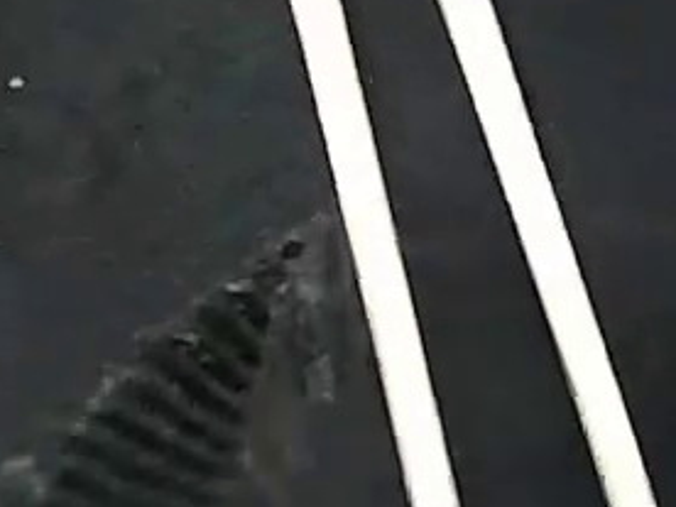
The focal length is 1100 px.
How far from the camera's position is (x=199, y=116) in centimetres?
13.9

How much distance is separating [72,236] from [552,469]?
7.3cm

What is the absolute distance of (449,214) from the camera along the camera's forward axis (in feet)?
0.47

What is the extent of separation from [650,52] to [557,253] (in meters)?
0.03

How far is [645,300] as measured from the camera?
147 mm

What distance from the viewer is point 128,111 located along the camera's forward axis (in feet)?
0.46

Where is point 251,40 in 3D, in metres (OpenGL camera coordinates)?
(-0.011, 0.026, -0.135)

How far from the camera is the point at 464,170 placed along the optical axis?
0.14m

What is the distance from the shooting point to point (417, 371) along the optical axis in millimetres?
154

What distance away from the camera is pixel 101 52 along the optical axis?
0.14 metres

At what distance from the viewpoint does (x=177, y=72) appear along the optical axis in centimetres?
13.8

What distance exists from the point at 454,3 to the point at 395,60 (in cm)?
1.0

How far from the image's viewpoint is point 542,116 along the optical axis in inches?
5.38

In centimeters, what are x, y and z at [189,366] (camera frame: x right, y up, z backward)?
(-1.4, -1.0, -10.8)

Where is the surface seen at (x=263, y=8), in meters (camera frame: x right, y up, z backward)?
(-0.009, 0.030, -0.134)

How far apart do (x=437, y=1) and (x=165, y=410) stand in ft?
0.20
